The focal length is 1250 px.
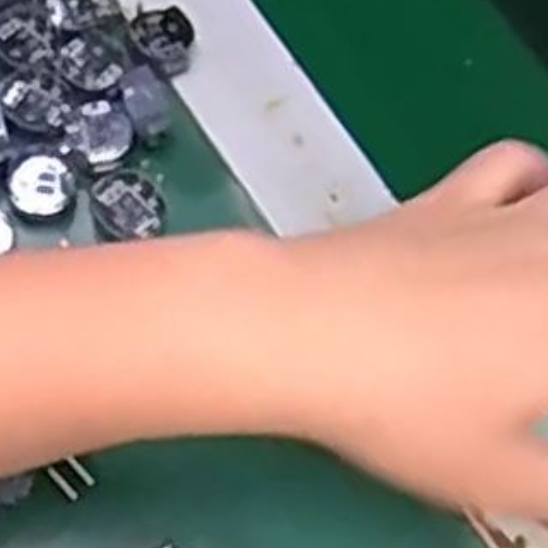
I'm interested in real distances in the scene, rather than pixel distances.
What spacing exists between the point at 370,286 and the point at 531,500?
0.092m

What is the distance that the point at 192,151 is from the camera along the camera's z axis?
47.8cm

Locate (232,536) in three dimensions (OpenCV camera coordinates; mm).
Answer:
(-14, 90, 428)

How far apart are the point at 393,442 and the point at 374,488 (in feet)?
0.302

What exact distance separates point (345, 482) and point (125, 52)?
18.5cm

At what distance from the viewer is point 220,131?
492mm

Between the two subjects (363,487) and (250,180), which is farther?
(250,180)

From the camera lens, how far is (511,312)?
13.99 inches

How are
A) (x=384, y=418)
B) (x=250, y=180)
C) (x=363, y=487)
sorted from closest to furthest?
(x=384, y=418) → (x=363, y=487) → (x=250, y=180)

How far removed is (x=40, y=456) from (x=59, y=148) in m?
0.155

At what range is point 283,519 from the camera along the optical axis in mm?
431

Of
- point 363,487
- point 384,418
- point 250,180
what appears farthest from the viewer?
point 250,180

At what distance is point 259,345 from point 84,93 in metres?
0.185

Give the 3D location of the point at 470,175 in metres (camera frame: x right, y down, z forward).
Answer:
(0.062, -0.032, 0.408)

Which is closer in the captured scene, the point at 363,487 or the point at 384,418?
the point at 384,418

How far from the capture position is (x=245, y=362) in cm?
32.8

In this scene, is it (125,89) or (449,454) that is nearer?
(449,454)

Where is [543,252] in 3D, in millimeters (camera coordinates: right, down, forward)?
(78, -6, 373)

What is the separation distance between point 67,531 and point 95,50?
0.187 meters

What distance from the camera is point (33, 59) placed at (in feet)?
1.566

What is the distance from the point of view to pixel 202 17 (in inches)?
19.56

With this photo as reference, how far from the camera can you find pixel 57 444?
13.37 inches

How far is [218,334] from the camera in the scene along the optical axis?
323mm
